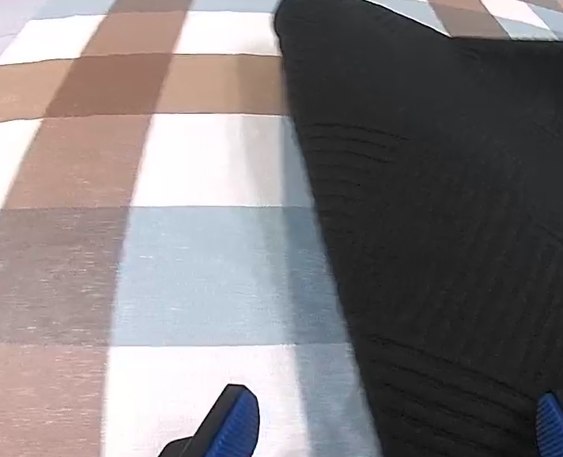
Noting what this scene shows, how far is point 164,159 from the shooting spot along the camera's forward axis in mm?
224

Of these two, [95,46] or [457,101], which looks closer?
[457,101]

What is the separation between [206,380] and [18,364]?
0.234 feet

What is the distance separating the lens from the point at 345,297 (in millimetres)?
162

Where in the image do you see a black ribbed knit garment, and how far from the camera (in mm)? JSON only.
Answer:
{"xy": [513, 212], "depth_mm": 180}

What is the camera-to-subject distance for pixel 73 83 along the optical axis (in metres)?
0.266

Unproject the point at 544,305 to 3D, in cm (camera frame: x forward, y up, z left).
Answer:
(15.4, -2.7, -9.3)

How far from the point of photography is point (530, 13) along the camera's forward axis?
17.20 inches

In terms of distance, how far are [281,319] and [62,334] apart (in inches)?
3.23

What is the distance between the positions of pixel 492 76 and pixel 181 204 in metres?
0.197

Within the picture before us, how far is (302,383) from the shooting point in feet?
0.514

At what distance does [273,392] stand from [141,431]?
46mm

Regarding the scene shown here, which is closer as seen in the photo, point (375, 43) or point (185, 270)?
point (185, 270)

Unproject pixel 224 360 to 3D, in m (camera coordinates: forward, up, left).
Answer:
(0.161, -0.044, 0.021)

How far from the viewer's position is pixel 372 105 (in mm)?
219

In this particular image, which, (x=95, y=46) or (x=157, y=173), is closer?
(x=157, y=173)

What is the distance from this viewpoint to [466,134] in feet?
0.698

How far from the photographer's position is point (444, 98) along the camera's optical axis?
0.770 feet
